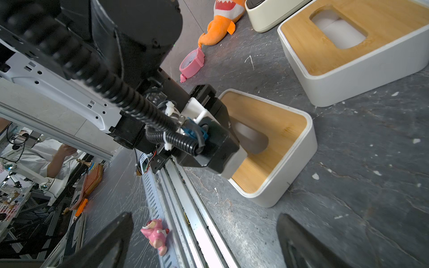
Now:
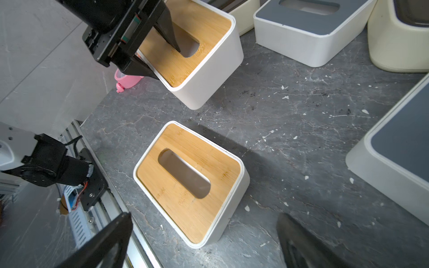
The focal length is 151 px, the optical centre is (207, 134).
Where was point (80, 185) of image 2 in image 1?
[150, 154]
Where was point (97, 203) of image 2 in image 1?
[162, 168]
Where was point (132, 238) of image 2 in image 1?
[188, 197]
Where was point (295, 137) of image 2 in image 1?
[394, 94]
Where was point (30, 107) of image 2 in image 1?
hidden
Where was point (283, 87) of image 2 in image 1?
hidden
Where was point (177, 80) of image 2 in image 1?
moved
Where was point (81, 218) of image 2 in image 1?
[150, 178]
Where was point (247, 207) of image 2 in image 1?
[315, 175]
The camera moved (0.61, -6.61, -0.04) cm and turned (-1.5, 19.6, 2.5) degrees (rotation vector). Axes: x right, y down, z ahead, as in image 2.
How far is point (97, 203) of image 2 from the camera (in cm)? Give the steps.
Match in image 1: (162, 168)
Lens distortion: small, but non-square pixels can throw off triangulation
Estimated depth ~ 35.8 cm
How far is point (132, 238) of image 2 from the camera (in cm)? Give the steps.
Match in image 1: (188, 197)
Lens distortion: small, but non-square pixels can throw off triangulation
Estimated depth ~ 28.5 cm
